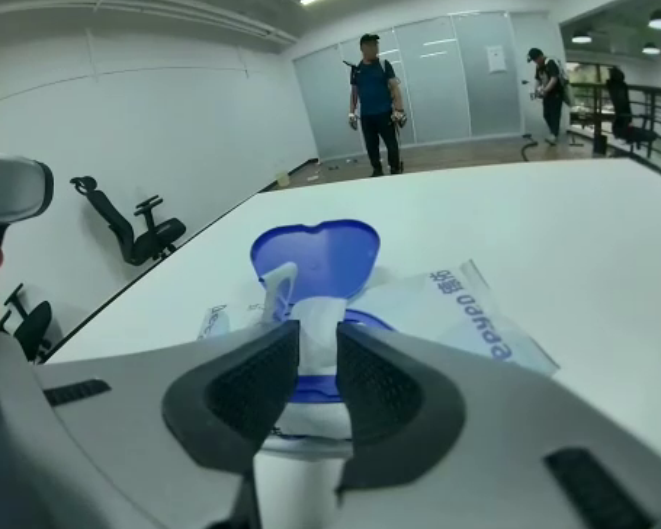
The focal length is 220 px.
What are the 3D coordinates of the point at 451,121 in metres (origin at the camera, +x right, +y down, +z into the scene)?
(2.329, -2.547, 3.279)

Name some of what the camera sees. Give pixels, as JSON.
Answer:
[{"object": "white wipe", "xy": [315, 318]}]

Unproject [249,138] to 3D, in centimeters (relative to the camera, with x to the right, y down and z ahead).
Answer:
(-129.4, -196.4, 295.4)

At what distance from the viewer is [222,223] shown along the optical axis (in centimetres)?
40.9

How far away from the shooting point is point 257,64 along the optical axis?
277.5 cm

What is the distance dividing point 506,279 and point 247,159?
11.734 feet

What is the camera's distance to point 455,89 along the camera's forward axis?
9.438 ft

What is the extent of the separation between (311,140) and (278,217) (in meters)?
4.85

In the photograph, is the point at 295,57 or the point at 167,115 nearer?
the point at 167,115

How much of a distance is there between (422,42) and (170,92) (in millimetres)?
4148

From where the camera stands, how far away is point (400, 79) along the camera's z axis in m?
3.07

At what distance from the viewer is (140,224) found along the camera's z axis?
179.4 centimetres

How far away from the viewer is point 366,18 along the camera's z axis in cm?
242.9

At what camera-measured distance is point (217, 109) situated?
2341 mm

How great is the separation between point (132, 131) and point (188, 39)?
5.387 ft

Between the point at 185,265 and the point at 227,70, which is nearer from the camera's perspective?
the point at 185,265

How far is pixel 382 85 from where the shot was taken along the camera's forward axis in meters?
1.74
